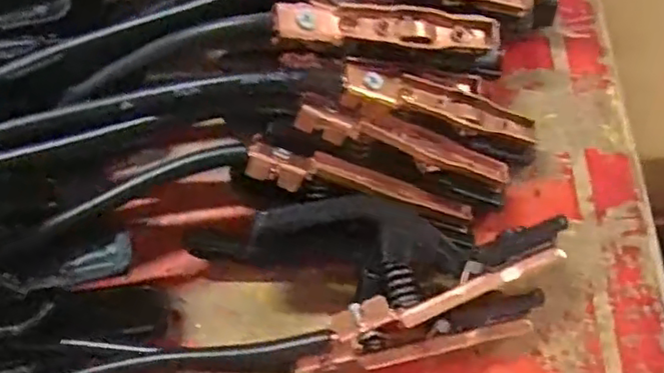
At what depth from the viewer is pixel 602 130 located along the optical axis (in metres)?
0.306

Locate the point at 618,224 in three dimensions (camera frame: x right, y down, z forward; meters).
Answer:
(0.129, 0.017, 0.287)

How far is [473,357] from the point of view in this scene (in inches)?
10.46

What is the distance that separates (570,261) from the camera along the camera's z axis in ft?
0.918

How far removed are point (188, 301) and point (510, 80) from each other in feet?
0.614

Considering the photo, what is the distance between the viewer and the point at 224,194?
11.83 inches

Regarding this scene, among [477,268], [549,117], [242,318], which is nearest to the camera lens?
[477,268]

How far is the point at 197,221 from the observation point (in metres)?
0.294

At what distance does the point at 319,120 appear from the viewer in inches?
10.25

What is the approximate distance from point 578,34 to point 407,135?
4.88 inches

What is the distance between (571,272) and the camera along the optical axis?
27.7 centimetres

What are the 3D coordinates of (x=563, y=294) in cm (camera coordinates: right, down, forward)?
(9.9, 4.6, 27.3)

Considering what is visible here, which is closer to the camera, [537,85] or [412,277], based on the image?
[412,277]

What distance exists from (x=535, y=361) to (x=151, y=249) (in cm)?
17.2

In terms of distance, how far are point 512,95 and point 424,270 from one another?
0.117 meters

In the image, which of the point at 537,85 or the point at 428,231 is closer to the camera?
the point at 428,231

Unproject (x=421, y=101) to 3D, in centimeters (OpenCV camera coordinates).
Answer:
(3.7, -3.6, 26.8)

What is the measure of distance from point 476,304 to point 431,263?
0.029 m

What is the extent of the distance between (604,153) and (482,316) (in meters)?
0.107

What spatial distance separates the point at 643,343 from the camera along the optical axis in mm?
266

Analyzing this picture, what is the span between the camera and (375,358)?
24.9cm

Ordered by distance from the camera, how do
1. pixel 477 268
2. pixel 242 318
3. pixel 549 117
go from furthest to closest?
pixel 549 117 → pixel 242 318 → pixel 477 268
